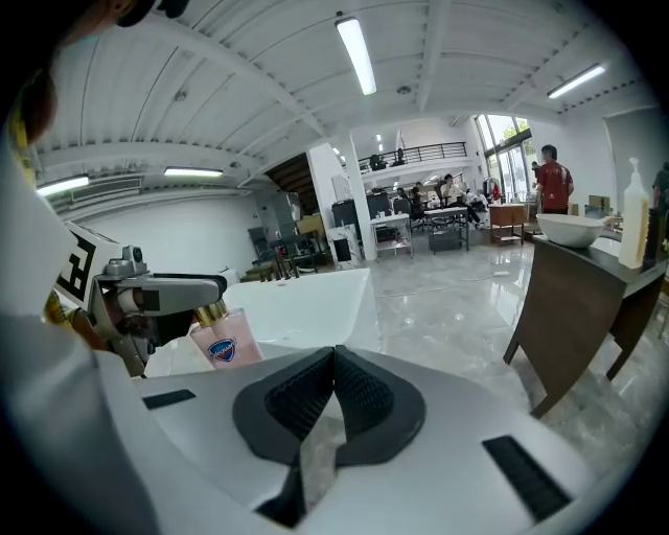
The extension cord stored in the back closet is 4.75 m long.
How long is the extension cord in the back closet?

The extension cord in the back closet is 4.75 m long.

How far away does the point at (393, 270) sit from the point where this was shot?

About 2.36 metres

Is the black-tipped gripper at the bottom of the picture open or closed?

Closed, with its tips together.

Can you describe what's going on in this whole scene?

This is a fisheye view of a large, bright indoor space with a white ceiling, strip lights and a shiny grey floor. A gripper is in the foreground, with a robotic arm and a pink bottle to its left, a white tub ahead and a dark table on the right. Farther back there are desks, a few people including one in a red top, a railed upper level and tall windows.

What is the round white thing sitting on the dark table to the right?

It is a white bowl or basin.

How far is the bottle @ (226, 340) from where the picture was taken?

About 0.14 metres

